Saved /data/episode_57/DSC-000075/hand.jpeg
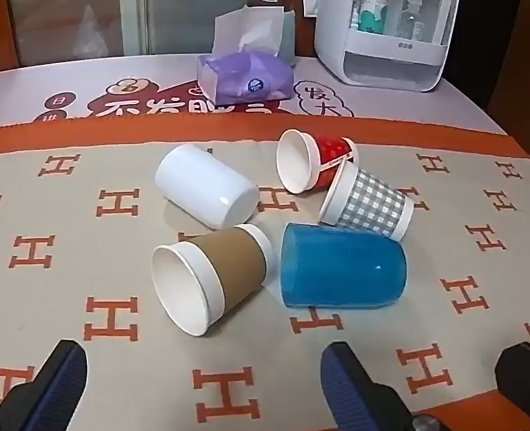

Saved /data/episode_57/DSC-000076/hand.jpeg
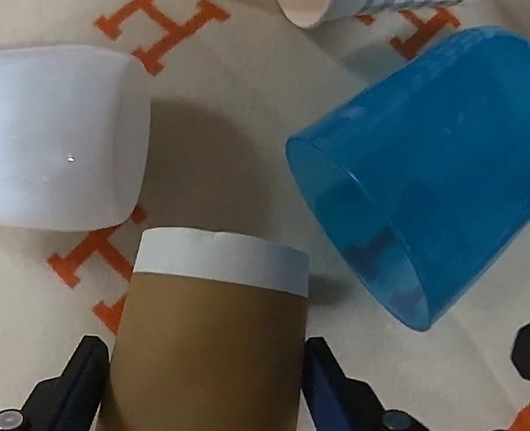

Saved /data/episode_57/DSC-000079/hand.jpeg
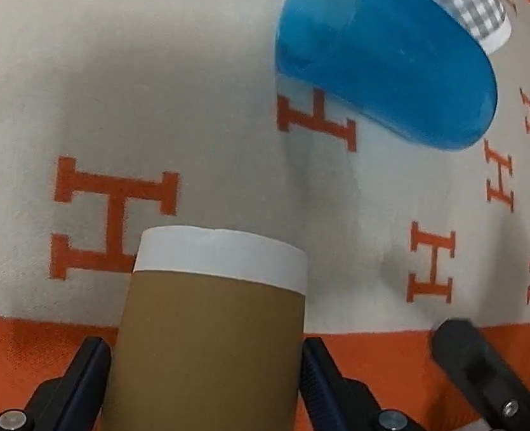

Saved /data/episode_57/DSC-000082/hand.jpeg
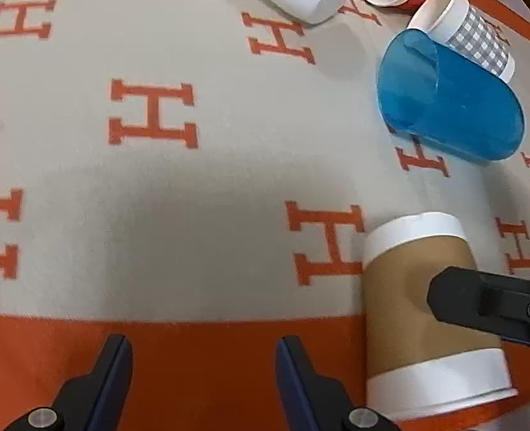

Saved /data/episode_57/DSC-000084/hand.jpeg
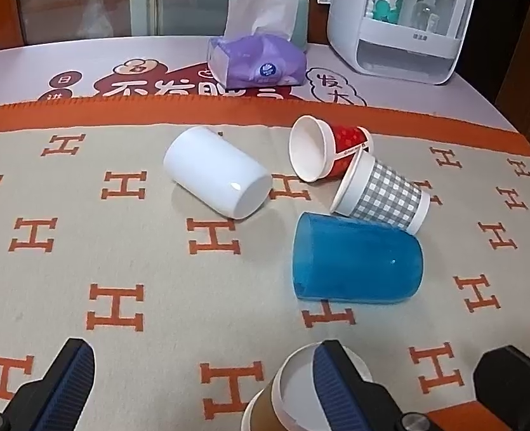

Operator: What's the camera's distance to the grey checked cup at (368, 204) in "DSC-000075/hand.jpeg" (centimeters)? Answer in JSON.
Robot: {"answer_cm": 37.9}
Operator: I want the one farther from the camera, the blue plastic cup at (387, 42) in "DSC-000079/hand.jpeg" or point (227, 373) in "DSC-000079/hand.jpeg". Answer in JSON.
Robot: {"answer": "blue plastic cup at (387, 42) in \"DSC-000079/hand.jpeg\""}
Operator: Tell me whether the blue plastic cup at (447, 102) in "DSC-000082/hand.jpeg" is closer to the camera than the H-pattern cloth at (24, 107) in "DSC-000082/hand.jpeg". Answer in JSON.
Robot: {"answer": false}
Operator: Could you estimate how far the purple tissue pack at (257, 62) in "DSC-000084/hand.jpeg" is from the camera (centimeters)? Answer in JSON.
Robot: {"answer_cm": 57.4}
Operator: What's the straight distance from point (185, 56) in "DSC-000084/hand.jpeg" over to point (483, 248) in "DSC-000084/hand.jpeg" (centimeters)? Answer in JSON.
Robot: {"answer_cm": 58.2}
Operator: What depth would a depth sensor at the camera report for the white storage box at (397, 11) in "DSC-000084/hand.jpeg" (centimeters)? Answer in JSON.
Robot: {"answer_cm": 63.9}
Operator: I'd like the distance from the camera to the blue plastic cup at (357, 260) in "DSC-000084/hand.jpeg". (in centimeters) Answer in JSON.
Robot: {"answer_cm": 30.1}
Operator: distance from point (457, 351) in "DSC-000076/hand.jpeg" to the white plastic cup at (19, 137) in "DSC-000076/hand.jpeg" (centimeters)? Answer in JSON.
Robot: {"answer_cm": 19.0}
